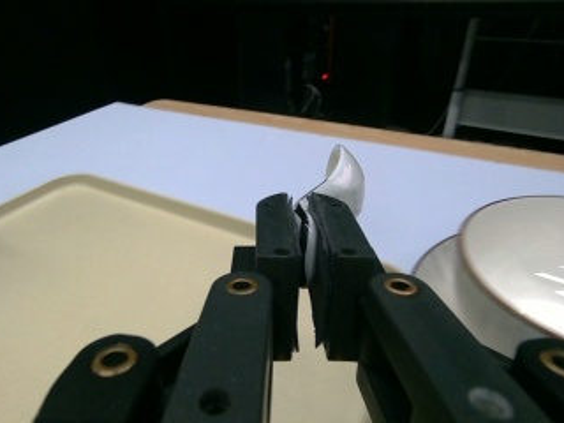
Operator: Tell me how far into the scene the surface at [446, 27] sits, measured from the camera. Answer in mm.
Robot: 1510 mm, roughly.
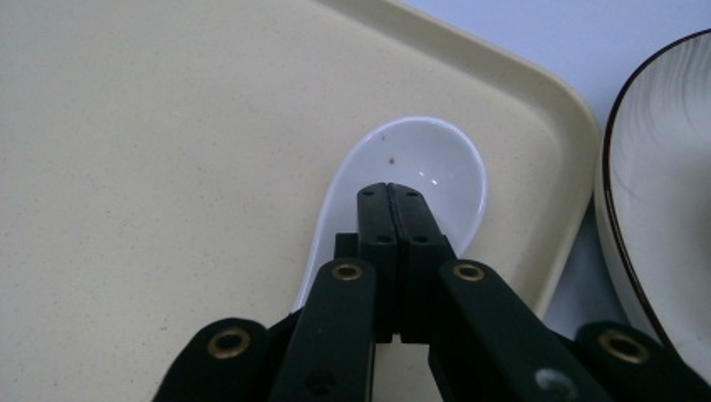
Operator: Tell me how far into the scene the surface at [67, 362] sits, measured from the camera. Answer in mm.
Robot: 97 mm, roughly.
